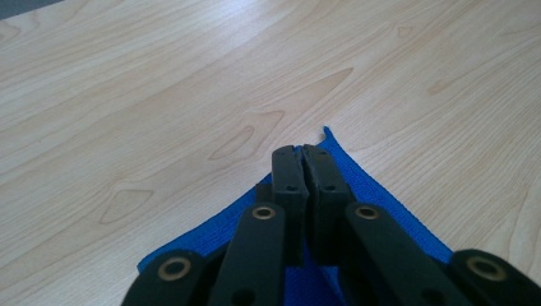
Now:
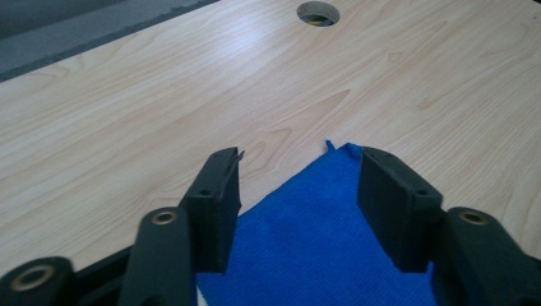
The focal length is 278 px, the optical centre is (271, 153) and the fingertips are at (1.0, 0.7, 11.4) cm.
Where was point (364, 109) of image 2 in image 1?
[368, 91]
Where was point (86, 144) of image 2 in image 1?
[39, 122]
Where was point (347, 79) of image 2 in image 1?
[351, 55]
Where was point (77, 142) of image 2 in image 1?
[28, 118]
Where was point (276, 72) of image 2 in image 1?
[269, 43]
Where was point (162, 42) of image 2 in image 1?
[137, 1]
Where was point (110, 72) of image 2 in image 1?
[72, 34]
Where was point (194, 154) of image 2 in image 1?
[170, 138]
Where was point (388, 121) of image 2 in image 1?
[395, 106]
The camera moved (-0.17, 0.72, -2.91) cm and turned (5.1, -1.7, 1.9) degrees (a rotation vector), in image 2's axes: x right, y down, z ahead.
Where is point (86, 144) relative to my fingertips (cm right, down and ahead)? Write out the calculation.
Match in image 1: (39, 122)
Lens distortion: small
With the camera's turn undone = (39, 122) rotated by (-5.1, 1.7, -1.9) degrees = (53, 155)
Shift in x = 53 - 86 = -33 px
Pixels from centre = 53 - 271 = -218 px
Depth = (focal length * move right - pixels from centre * move ahead) / shift = (278 * (-0.17) - (-218) * (-2.91)) / (-33) = (-47.26 - 634.38) / (-33) = -681.64 / (-33) = 20.7 cm
Right of the camera = (x - centre x) * depth / focal length = (86 - 271) * 20.7 / 278 = -13.8 cm
Down from the camera = (y - centre y) * depth / focal length = (144 - 153) * 20.7 / 278 = -0.7 cm
Offset = (right, down, depth) - fingertips = (-13.8, -0.7, 20.7) - (1.0, 0.7, 11.4) = (-14.8, -1.4, 9.3) cm
Between the fingers? no
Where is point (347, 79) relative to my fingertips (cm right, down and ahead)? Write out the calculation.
Match in image 1: (351, 55)
Lens distortion: small
With the camera's turn undone = (351, 55) rotated by (-5.1, 1.7, -1.9) degrees = (355, 79)
Shift in x = 355 - 347 = 8 px, too small to triangulate
Depth by eye: about 25.9 cm
Right of the camera = (x - centre x) * depth / focal length = (347 - 271) * 25.9 / 278 = 7.1 cm
Down from the camera = (y - centre y) * depth / focal length = (79 - 153) * 25.9 / 278 = -6.9 cm
Offset = (right, down, depth) - fingertips = (7.1, -6.9, 25.9) - (1.0, 0.7, 11.4) = (6.1, -7.6, 14.5) cm
Between the fingers? no
